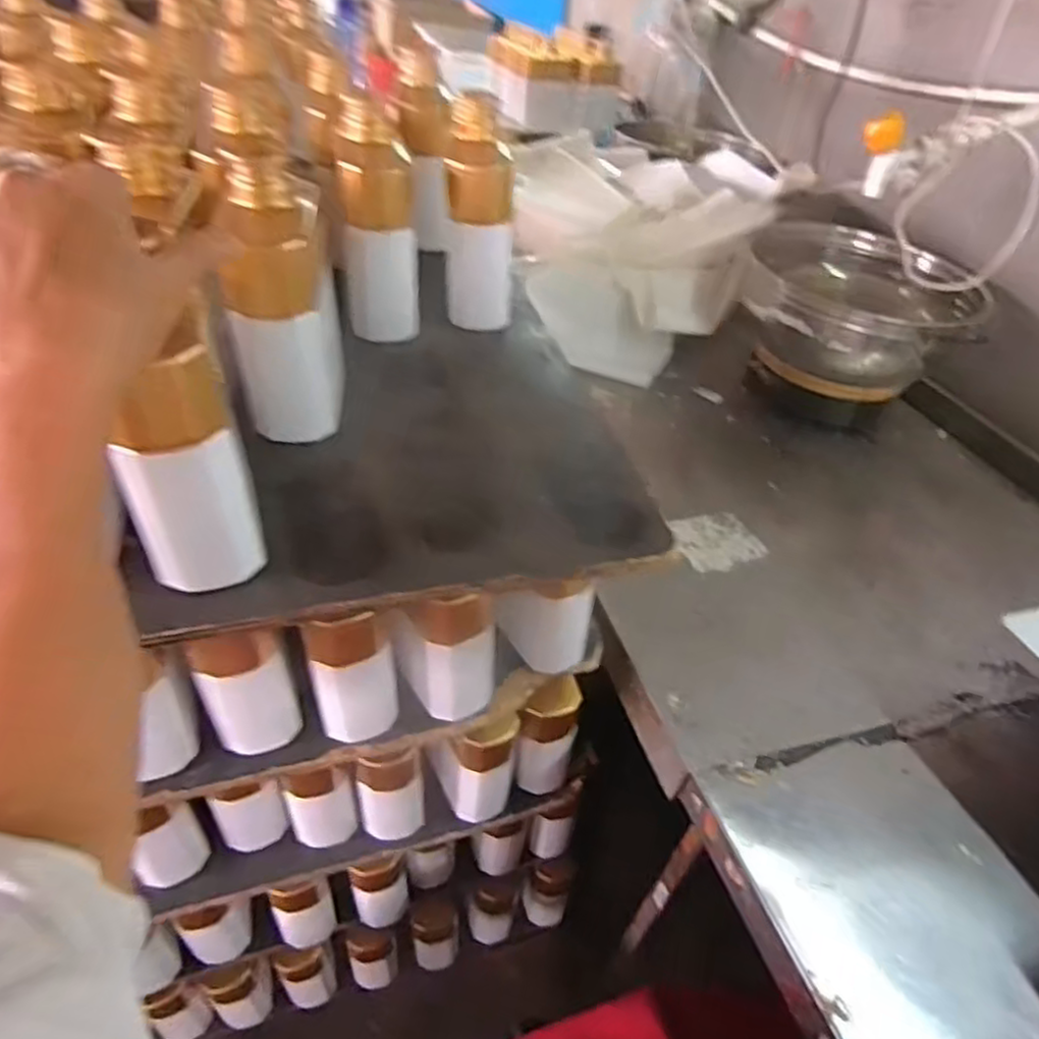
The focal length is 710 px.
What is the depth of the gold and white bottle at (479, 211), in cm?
58.9
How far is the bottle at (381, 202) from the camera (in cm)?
55.9
